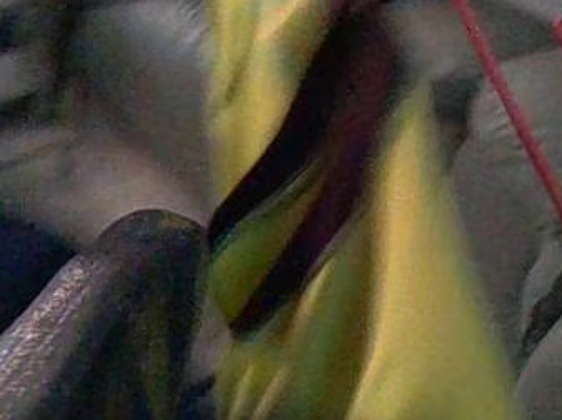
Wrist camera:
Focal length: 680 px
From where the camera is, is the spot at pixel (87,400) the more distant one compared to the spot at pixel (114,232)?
no
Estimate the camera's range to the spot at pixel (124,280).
76 millimetres
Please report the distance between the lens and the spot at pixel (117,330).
71 millimetres
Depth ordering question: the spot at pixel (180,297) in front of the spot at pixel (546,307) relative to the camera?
yes
